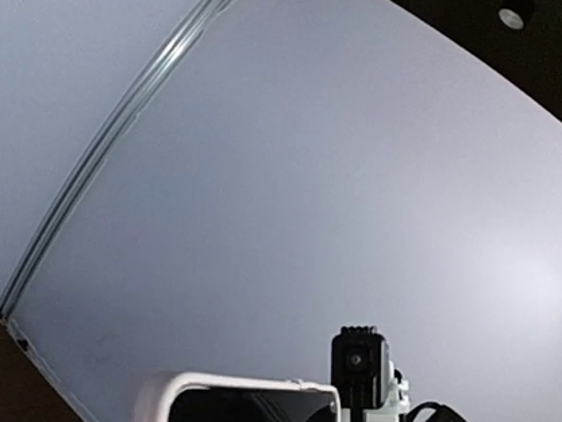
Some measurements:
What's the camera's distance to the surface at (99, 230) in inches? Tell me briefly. Close to 33.0 inches.
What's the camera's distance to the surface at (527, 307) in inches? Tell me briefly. Close to 25.3 inches.
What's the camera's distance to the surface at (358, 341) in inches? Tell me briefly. Close to 11.1 inches.
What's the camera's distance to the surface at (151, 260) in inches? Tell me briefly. Close to 31.5 inches.
